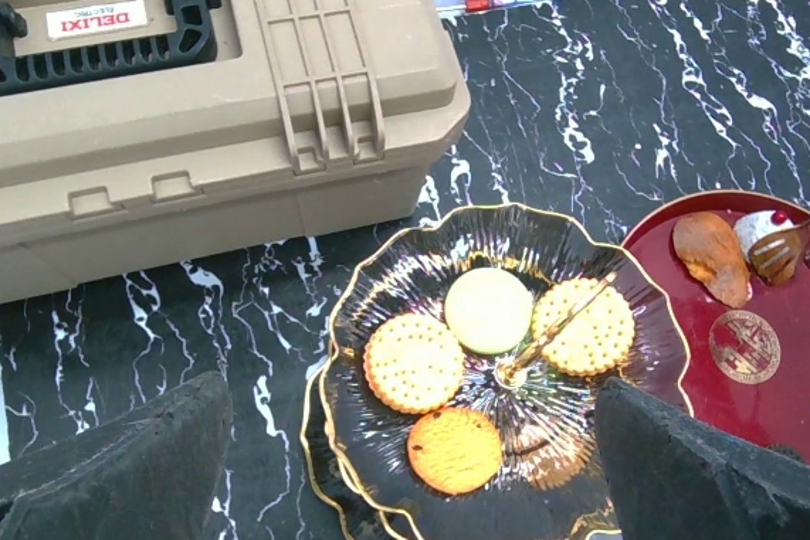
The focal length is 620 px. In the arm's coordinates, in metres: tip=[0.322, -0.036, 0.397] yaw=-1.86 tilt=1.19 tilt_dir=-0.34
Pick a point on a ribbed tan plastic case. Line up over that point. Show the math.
Ribbed tan plastic case: at (19, 196)
Going straight down, the gripper lands at: (380, 439)
Offset right in the image ≈ -0.213 m
Offset up in the image ≈ 0.144 m
Image right, in the arm's axes = (cos(yaw), sin(yaw)) = (cos(-1.86), sin(-1.86)) = (-0.285, -0.958)
Image up, in the arm's axes = (-sin(yaw), cos(yaw)) = (0.958, -0.285)
Move = offset right * image right + offset up * image up = -0.213 * (-0.285, -0.958) + 0.144 * (0.958, -0.285) = (0.199, 0.163) m
New position = tip + move = (0.322, -0.036) + (0.199, 0.163) = (0.521, 0.127) m
Length of the move = sqrt(0.199^2 + 0.163^2) = 0.257 m
Lined up already (within 0.02 m)? 0.257 >= 0.02, so no
